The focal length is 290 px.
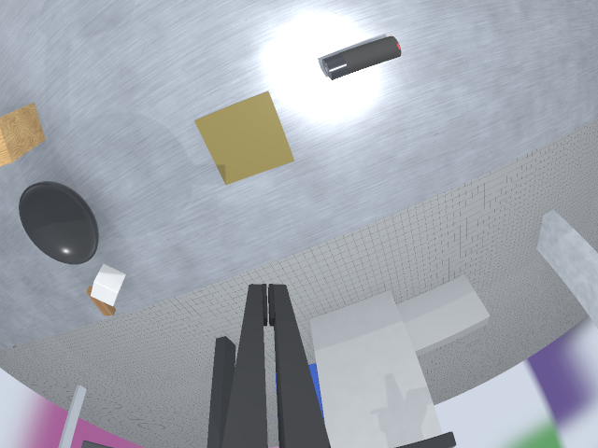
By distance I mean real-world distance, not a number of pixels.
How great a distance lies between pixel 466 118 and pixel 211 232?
12.69 inches

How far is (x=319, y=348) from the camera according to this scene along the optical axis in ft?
4.95

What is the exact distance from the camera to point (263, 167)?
28.8cm

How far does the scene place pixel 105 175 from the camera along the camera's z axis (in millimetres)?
266

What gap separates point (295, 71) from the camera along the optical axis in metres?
0.24

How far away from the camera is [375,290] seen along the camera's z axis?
1623 mm

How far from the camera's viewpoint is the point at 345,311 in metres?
1.64

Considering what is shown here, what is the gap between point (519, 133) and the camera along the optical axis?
29.9 centimetres

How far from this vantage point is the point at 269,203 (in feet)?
1.03

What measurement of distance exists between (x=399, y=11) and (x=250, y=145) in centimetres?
19.7

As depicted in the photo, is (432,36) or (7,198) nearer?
(432,36)

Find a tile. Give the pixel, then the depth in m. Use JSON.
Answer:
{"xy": [246, 138], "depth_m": 0.268}

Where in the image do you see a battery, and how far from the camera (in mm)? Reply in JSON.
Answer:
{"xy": [362, 57], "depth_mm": 220}

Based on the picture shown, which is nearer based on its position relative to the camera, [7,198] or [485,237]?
[7,198]

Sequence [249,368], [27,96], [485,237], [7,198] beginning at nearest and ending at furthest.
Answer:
[249,368] < [27,96] < [7,198] < [485,237]

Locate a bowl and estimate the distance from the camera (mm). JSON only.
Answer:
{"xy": [59, 222], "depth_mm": 283}

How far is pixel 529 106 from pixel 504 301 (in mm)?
2366

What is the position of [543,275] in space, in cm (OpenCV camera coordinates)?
(213.4, 43.4, 192.1)

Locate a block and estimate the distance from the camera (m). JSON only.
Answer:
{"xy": [6, 138], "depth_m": 0.165}

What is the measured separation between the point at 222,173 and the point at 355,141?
0.14 metres

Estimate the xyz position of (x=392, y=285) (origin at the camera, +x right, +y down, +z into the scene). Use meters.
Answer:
(0.545, 0.347, 1.618)
